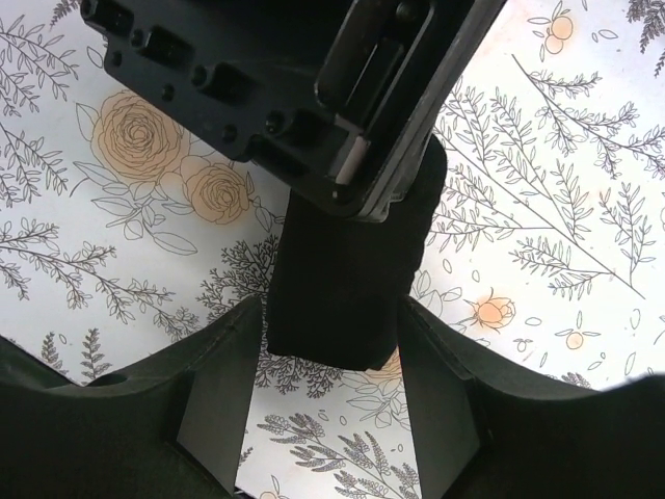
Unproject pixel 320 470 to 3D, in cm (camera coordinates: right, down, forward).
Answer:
(-0.6, 11.2, 21.0)

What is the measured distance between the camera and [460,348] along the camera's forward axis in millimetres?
95

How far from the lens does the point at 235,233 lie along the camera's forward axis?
0.611ft

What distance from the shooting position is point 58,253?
7.18 inches

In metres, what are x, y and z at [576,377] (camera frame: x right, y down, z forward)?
(0.127, 0.065, 0.212)

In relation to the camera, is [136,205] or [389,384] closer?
[136,205]

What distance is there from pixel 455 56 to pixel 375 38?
15 millimetres

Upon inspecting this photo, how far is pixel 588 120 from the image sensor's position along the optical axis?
0.189m

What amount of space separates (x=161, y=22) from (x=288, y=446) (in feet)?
0.632

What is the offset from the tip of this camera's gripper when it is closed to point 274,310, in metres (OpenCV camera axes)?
(-0.021, 0.003, 0.010)

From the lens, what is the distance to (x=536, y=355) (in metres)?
0.207

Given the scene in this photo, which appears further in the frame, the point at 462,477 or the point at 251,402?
the point at 251,402

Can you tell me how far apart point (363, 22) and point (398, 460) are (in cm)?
21.0

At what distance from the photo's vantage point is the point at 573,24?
18.1cm

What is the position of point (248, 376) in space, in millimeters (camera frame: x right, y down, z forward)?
(-26, 38, 125)

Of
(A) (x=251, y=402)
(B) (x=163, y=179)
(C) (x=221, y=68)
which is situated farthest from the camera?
(A) (x=251, y=402)

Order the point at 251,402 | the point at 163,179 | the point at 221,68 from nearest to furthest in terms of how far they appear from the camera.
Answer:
the point at 221,68 < the point at 163,179 < the point at 251,402

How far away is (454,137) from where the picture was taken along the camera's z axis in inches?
7.31

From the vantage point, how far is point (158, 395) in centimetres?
6.3

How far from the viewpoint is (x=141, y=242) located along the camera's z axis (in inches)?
7.25

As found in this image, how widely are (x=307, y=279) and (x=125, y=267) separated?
9.0cm

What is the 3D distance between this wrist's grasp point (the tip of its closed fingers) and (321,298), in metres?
0.011

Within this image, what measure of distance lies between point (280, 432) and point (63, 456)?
0.566ft

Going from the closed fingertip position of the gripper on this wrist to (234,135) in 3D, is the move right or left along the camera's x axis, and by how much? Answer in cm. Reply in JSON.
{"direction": "left", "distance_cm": 1.8}

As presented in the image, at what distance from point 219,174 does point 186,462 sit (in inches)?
5.20

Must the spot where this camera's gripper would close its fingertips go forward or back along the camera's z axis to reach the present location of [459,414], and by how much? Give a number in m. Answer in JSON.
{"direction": "back", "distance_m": 0.074}

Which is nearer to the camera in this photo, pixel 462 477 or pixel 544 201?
pixel 462 477
